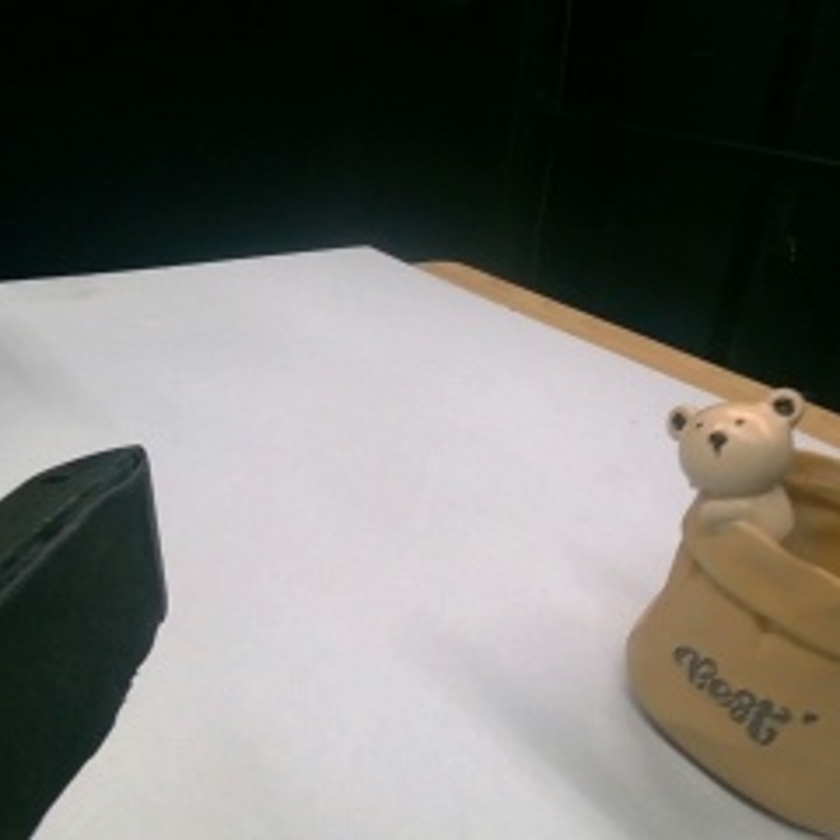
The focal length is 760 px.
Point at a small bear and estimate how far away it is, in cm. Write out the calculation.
Position in the image: (733, 435)
Opposite edges: (726, 522), (737, 403)
Apparent size = √((737 - 726)² + (522 - 403)²) = 120 px
Actual size ≈ 3.0 cm
Depth = focal length × actual size / apparent size = 760 × 3.0 / 120 = 19.0 cm
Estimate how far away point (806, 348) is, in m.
1.821
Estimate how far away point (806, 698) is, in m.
0.184
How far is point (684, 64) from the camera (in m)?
1.493
